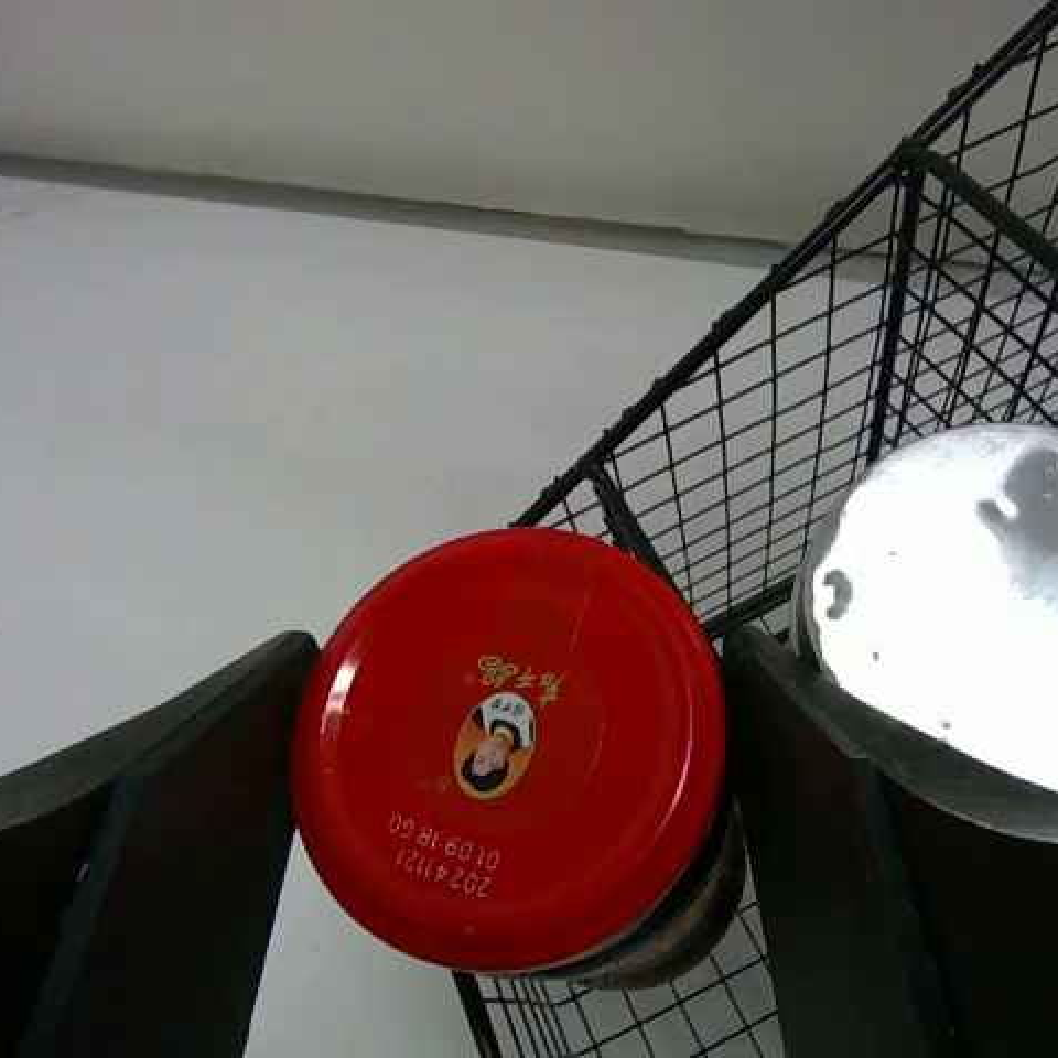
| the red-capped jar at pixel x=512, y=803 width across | 0.059 m |
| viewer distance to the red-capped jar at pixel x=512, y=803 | 0.114 m |
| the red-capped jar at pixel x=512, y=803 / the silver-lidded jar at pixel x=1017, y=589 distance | 0.072 m |
